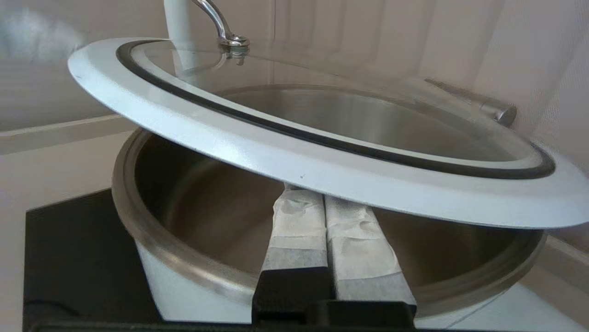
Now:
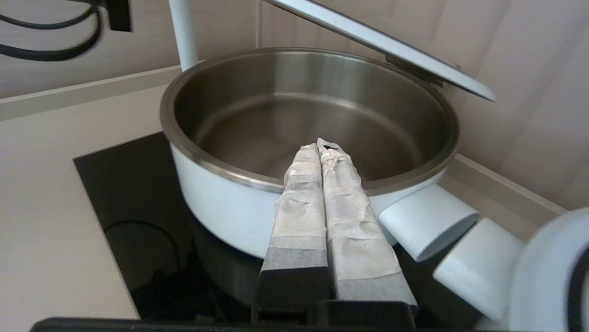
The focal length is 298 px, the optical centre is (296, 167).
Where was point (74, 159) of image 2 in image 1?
[27, 212]
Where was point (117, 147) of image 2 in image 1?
[86, 197]
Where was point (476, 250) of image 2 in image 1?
out of view
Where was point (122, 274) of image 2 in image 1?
out of view
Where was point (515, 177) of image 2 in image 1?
out of view
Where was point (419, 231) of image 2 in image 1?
out of view
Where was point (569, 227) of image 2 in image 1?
out of view
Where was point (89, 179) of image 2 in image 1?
[38, 240]
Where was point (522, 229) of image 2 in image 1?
out of view
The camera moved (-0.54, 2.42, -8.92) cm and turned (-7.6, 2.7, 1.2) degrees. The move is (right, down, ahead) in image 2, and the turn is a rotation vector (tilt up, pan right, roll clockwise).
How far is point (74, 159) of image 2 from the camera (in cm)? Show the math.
Match in image 1: (27, 212)
Lens distortion: small
With the camera's turn undone = (27, 212) rotated by (7.6, -2.7, -1.2) degrees = (5, 179)
Parallax in x = 5 − 74 = -69 px
Pixels from centre = 5 − 296 = -291 px
Depth = (focal length × move right − pixels from centre × move ahead) / parallax = (298 × (-0.54) − (-291) × (-8.92)) / (-69) = (-160.92 − 2595.72) / (-69) = -2756.64 / (-69) = 40.0 cm
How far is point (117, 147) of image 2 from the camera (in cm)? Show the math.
Match in image 1: (86, 197)
Lens distortion: small
With the camera's turn undone = (86, 197) rotated by (7.6, -2.7, -1.2) degrees = (66, 162)
Parallax in x = 66 − 117 = -51 px
Pixels from centre = 66 − 296 = -230 px
Depth = (focal length × move right − pixels from centre × move ahead) / parallax = (298 × (-0.54) − (-230) × (-8.92)) / (-51) = (-160.92 − 2051.6) / (-51) = -2212.52 / (-51) = 43.4 cm
